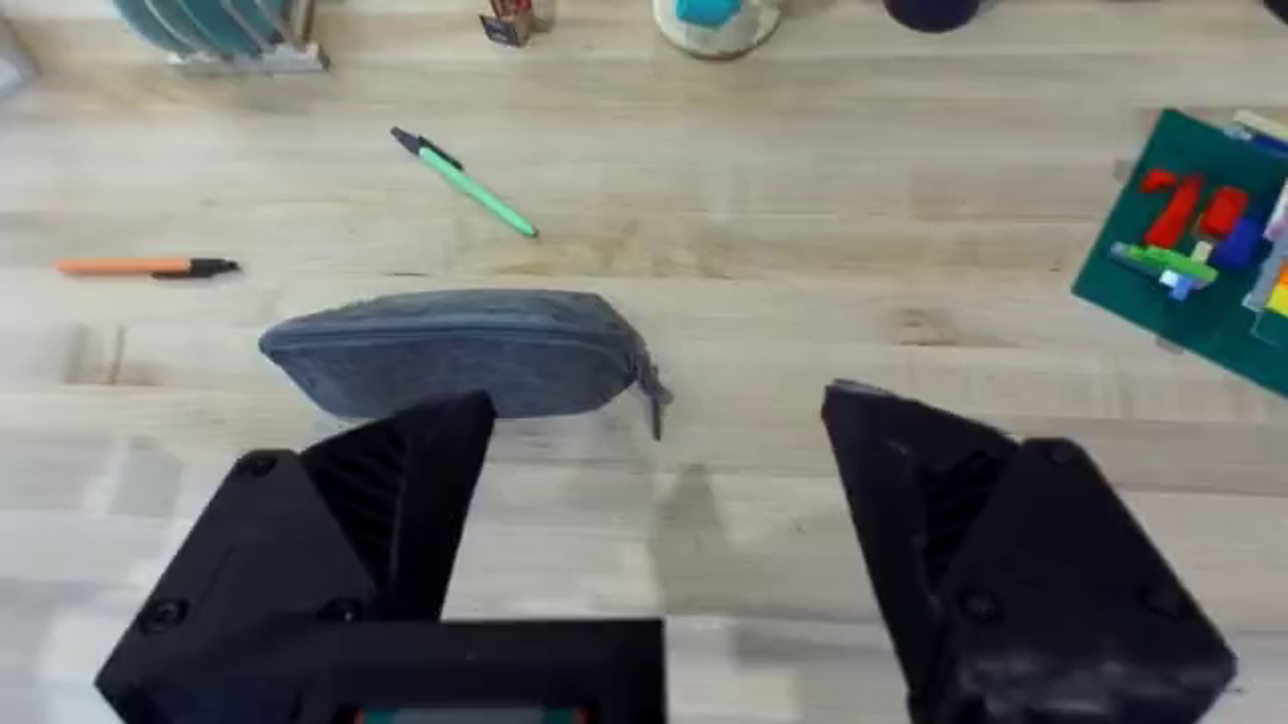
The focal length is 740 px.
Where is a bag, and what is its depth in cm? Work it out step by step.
Pixel: (544, 348)
Endpoints: (260, 341), (654, 367)
Span in pixels = √((654 − 260)² + (367 − 341)²) = 395 px
Actual span ≈ 24.2 cm
Distance from the camera = focal length × actual span ÷ span in pixels = 740 × 24.2 ÷ 395 = 45.3 cm
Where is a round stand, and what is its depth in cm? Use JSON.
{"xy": [727, 41], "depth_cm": 55.9}
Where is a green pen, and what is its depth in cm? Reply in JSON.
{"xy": [417, 143], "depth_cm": 56.1}
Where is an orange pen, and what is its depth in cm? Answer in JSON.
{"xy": [164, 268], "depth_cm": 55.5}
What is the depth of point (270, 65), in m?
0.592
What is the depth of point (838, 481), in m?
0.476
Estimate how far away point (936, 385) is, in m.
0.487
